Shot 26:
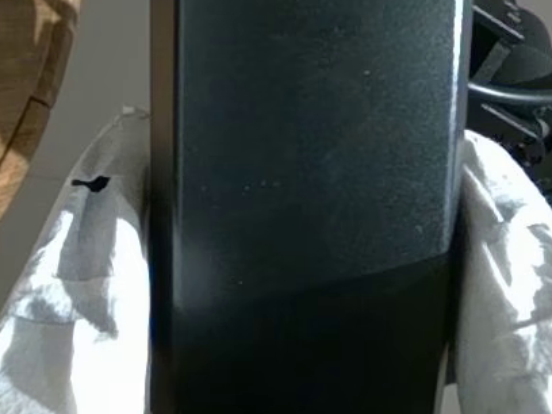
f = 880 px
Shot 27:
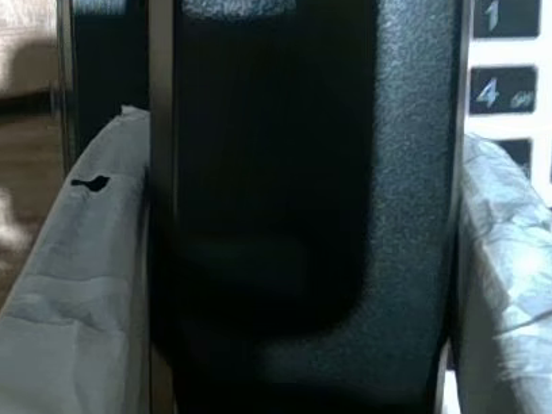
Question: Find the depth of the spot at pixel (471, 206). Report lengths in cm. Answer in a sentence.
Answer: Its depth is about 12.0 centimeters.

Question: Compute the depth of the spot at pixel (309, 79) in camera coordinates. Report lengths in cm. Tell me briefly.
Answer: Roughly 10.9 centimeters from the viewpoint.

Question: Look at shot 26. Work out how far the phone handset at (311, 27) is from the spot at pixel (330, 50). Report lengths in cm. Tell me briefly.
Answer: Approximately 0.4 centimeters.

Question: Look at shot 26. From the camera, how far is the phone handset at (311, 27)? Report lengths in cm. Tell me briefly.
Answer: Close to 11.2 centimeters.

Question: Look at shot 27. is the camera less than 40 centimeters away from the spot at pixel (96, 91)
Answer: Yes.

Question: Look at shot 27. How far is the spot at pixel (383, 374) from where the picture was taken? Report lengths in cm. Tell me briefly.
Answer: Approximately 11.8 centimeters.

